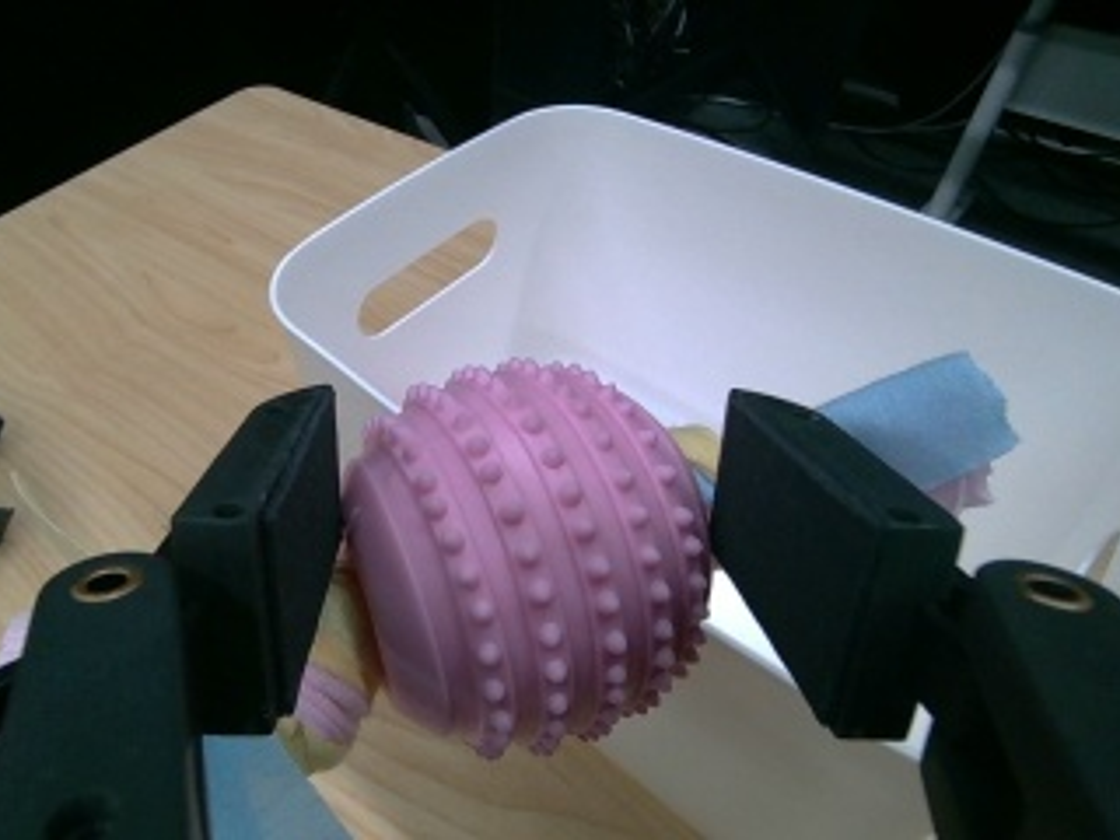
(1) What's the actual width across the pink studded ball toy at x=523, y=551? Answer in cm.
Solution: 4.7
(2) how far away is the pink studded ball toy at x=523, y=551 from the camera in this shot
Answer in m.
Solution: 0.090
